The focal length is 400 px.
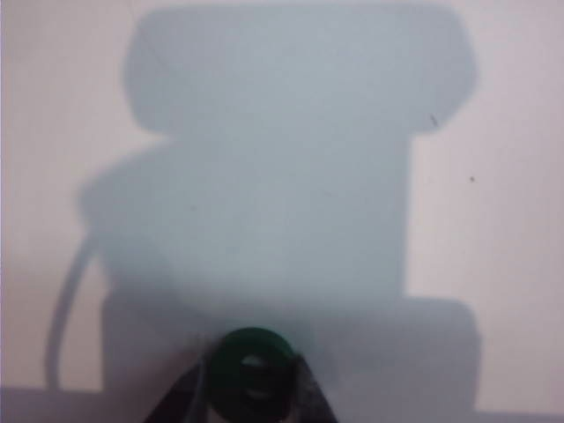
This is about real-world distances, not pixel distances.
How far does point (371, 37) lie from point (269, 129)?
3.0cm

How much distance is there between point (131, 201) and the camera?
9.6cm

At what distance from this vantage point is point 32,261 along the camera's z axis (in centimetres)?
10.0

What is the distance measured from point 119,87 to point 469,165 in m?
0.082

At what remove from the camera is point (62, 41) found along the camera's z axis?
0.304 ft

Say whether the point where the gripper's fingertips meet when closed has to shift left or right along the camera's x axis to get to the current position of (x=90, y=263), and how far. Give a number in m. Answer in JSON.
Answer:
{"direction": "left", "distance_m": 0.040}

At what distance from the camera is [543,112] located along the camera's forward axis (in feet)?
0.288

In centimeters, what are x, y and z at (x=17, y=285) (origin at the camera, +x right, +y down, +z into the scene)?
(-6.8, 1.9, 10.1)

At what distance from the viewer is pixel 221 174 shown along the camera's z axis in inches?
3.71

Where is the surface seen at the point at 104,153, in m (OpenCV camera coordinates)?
(-0.043, -0.013, 0.095)

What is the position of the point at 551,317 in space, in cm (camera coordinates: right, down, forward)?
(6.2, 2.5, 9.4)

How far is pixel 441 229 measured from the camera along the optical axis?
93 millimetres

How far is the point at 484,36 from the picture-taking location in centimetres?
8.7

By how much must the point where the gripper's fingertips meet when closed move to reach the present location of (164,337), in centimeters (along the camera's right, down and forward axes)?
(-2.2, -0.5, 0.5)

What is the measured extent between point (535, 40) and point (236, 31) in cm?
6.5

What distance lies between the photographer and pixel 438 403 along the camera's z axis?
0.098 meters

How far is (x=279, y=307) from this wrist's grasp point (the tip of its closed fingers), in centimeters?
1.5

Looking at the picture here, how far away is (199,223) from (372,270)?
4.3 cm

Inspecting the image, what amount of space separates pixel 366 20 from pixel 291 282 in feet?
0.202

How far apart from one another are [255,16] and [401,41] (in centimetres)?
3.3

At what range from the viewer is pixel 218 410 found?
0.093m
